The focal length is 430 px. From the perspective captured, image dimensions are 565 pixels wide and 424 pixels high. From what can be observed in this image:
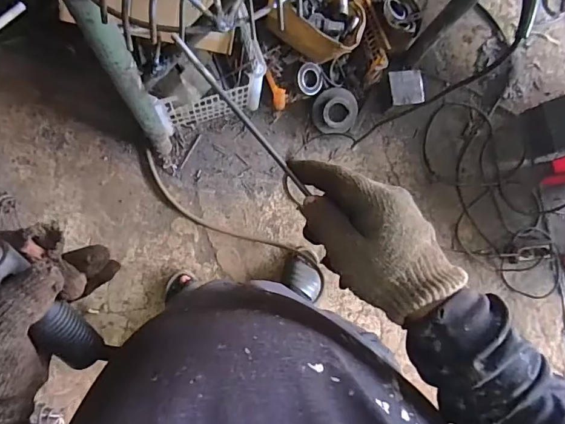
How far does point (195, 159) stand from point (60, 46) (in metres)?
0.472

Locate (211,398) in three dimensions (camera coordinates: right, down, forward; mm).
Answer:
(-39, 102, 237)

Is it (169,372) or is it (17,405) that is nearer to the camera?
(169,372)

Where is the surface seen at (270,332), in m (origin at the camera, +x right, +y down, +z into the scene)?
(-0.008, 0.080, 0.289)

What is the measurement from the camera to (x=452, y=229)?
1.344m

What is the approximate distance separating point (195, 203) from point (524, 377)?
3.456 feet

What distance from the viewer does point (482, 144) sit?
1350mm

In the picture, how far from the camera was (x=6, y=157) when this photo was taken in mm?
1199

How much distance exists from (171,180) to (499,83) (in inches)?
41.42

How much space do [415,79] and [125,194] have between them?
2.956ft

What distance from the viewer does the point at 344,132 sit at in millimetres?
1312

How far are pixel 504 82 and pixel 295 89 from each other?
0.677m

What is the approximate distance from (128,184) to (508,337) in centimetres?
112.3

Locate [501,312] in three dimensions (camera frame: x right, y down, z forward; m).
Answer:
(0.158, 0.073, 0.312)

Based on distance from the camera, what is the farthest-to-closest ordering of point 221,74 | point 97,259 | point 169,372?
point 221,74 → point 97,259 → point 169,372

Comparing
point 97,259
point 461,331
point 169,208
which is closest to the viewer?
point 461,331

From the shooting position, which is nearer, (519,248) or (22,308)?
(22,308)

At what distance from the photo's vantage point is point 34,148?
1210mm

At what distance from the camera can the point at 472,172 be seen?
134.7 cm

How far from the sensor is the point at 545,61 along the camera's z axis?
1384 mm

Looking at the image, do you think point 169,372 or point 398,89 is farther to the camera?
point 398,89

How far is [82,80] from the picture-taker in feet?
3.982

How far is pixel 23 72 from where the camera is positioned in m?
1.205
